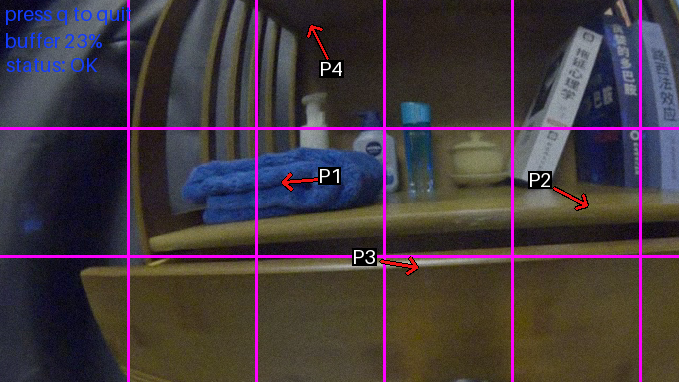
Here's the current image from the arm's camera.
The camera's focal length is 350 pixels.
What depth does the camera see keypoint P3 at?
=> 13.1 cm from the camera.
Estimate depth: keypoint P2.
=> It's about 16.6 cm away.
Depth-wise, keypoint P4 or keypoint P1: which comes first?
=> Keypoint P1 is nearer.
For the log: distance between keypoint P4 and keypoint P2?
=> Estimated: 59.2 cm.
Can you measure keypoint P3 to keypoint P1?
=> 18.7 cm or so.
